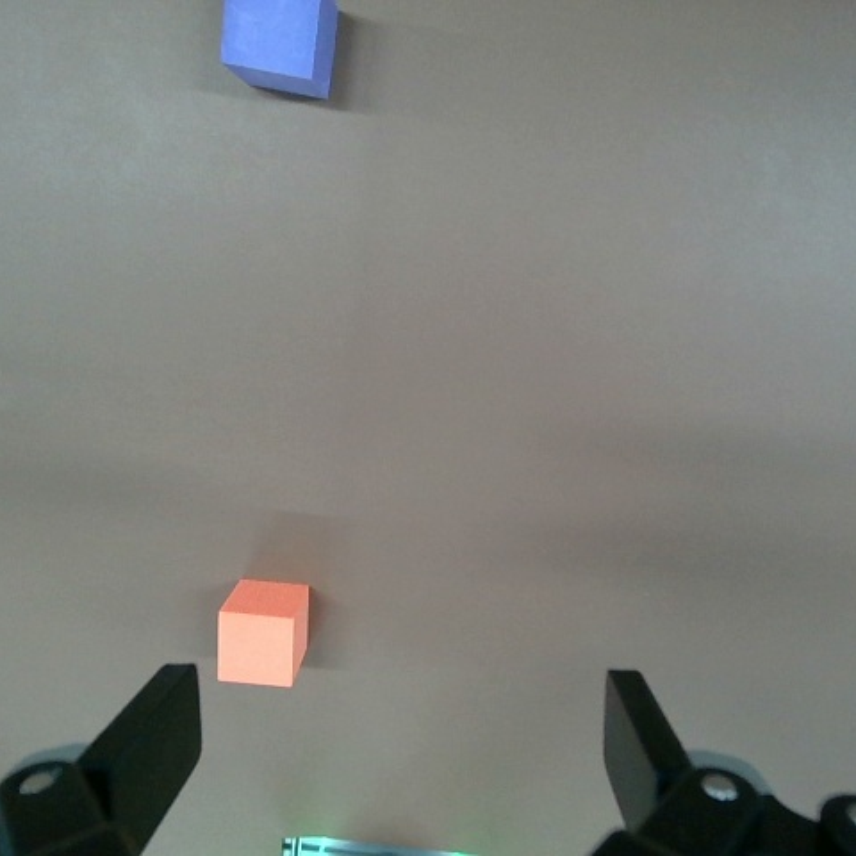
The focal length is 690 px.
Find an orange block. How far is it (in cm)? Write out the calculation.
Location: (264, 614)
Opposite edges: (258, 684), (266, 581)
Size in the image = √((266 - 258)² + (684 - 581)²) = 103 px
Real size ≈ 8.3 cm
Depth = focal length × real size / size in the image = 690 × 8.3 / 103 = 55.6 cm
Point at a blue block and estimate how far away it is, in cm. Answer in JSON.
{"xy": [277, 43], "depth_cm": 43.5}
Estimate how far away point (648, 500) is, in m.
0.58
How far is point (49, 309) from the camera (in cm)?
53.7
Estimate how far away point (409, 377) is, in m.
0.55
